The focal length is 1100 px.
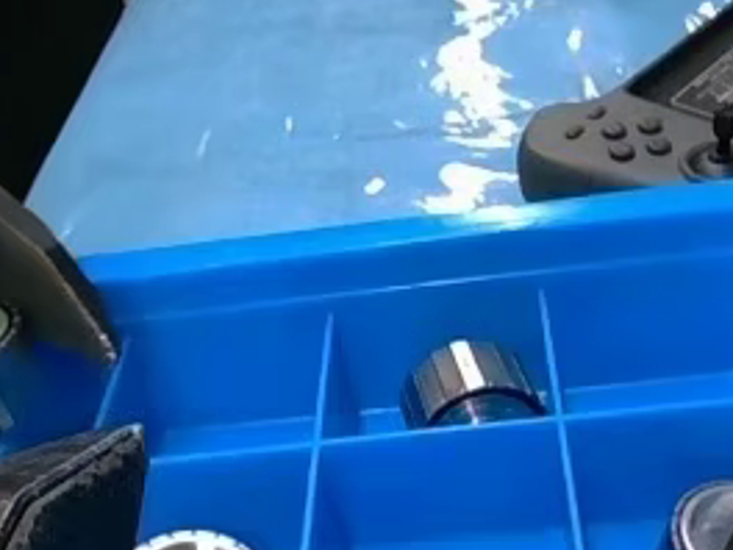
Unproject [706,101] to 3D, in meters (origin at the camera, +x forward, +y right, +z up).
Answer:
(0.365, 0.113, 0.057)

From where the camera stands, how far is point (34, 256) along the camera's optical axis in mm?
257

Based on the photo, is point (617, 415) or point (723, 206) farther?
point (723, 206)

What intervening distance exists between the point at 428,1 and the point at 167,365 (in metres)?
0.331

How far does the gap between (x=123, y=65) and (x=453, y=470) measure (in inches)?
14.96

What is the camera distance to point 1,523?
0.247 ft

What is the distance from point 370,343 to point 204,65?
0.300 meters

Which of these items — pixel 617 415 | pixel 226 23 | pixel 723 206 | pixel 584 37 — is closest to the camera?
pixel 617 415

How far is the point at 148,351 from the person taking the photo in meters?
0.271

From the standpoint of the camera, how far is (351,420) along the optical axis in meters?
0.266

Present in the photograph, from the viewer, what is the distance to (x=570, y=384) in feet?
0.894

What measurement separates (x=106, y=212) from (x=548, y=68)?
0.634 feet

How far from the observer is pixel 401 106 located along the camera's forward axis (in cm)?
46.3

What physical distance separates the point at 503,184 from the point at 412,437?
193 mm

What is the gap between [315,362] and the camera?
0.893 ft

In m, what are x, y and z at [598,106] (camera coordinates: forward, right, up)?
(0.357, 0.075, 0.053)

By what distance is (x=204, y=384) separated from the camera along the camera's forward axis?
0.901 feet

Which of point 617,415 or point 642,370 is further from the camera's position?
point 642,370

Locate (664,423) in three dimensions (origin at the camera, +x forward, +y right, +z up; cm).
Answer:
(21.7, 6.0, -3.0)

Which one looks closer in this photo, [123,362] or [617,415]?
[617,415]

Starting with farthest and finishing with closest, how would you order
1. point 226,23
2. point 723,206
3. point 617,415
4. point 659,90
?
1. point 226,23
2. point 659,90
3. point 723,206
4. point 617,415

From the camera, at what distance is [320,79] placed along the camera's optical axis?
50.0cm

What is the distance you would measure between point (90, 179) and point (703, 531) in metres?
0.323
